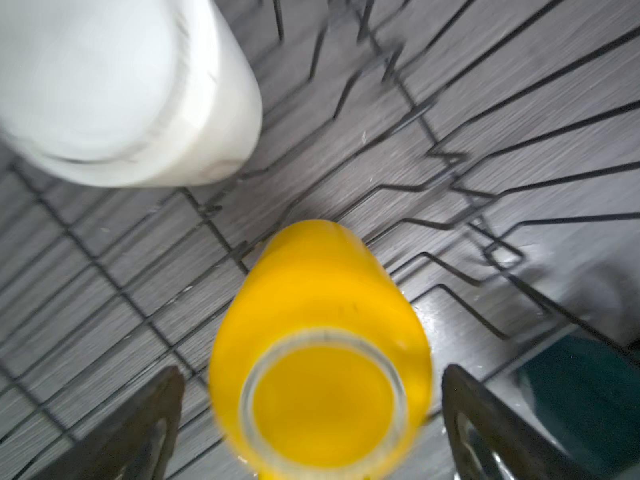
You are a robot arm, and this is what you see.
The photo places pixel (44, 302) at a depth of 191 mm.
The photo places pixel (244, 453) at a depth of 80 mm.
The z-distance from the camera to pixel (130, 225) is 185 mm.
